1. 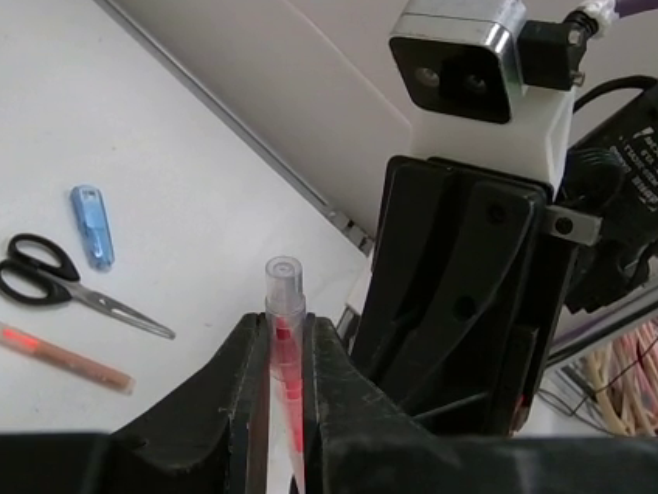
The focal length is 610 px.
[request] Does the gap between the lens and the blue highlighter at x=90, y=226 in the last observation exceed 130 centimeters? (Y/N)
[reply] N
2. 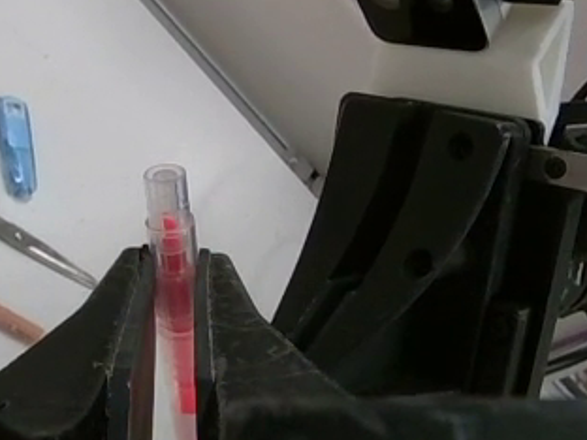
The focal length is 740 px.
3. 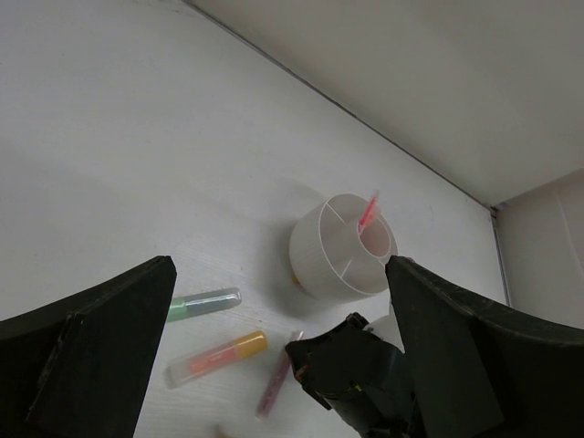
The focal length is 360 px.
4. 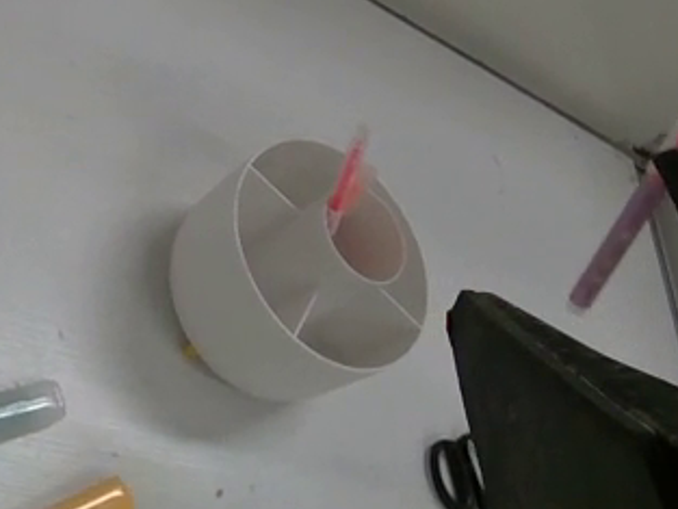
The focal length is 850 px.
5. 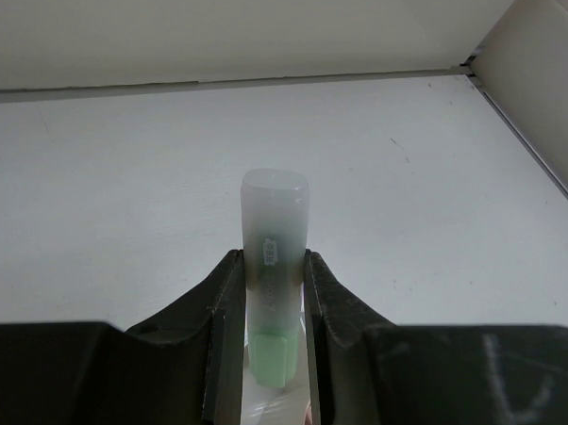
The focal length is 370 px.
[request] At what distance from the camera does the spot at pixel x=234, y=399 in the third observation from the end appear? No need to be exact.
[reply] 41 centimeters
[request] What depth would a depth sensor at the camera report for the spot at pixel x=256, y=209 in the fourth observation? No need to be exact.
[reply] 49 centimeters
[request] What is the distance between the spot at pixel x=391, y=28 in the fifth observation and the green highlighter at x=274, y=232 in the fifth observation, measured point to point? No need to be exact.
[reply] 50 centimeters
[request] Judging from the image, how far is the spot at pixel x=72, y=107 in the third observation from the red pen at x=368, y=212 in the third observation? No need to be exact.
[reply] 39 centimeters
